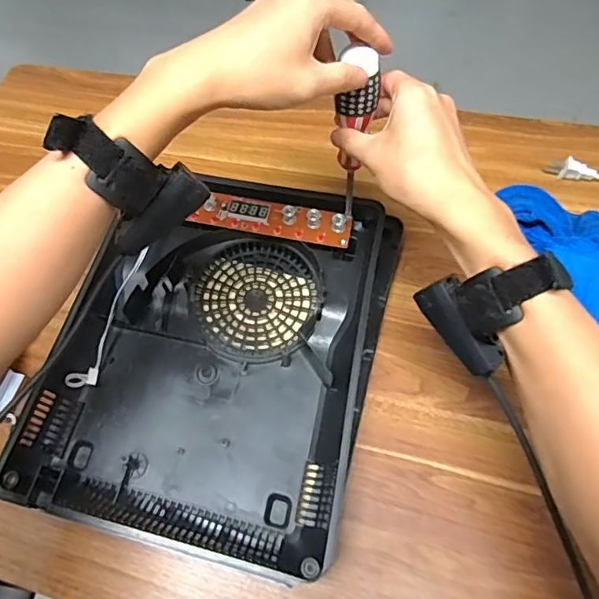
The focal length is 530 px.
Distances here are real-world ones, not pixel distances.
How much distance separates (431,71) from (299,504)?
79.23 inches

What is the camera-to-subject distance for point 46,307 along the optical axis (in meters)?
0.316

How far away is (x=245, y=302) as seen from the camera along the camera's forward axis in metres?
0.531

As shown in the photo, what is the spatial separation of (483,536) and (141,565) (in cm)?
27.8

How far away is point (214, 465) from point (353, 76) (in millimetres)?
335

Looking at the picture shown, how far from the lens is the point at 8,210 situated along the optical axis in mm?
275

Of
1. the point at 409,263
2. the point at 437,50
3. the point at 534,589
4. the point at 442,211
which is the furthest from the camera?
the point at 437,50

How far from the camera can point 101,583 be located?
45.0 cm

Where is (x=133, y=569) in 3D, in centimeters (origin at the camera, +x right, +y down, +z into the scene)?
(-13.9, 22.0, 45.4)

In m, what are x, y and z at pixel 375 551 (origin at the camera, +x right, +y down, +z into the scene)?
(0.057, 0.197, 0.454)

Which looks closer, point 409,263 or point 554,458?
point 554,458

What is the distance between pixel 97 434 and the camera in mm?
478

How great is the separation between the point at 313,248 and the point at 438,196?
8.28 inches

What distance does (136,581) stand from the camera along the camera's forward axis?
451 mm

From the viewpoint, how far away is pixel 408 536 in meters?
0.462

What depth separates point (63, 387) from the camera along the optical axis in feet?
1.553

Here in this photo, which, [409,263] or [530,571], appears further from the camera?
[409,263]

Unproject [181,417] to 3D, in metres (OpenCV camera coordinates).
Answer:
(-0.108, 0.104, 0.482)

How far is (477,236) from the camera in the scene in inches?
13.12

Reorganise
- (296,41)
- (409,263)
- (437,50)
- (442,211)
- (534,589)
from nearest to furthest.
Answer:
(296,41)
(442,211)
(534,589)
(409,263)
(437,50)

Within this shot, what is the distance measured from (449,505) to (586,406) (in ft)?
0.672

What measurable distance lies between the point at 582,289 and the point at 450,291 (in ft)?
0.558

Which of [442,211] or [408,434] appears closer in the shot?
[442,211]
